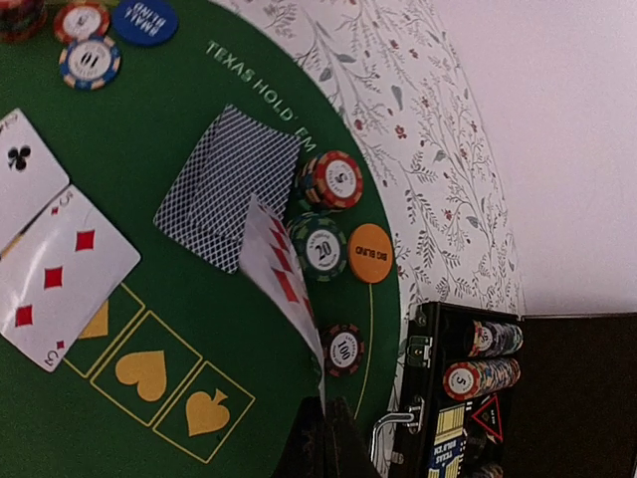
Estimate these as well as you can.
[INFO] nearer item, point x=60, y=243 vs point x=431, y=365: point x=60, y=243
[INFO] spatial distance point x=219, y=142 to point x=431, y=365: 23.7 cm
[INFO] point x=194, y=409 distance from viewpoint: 17.4 cm
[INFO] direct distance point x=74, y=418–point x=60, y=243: 9.4 cm
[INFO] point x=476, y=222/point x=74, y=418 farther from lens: point x=476, y=222
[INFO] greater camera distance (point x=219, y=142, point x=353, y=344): point x=353, y=344
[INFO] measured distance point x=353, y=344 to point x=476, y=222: 25.9 cm
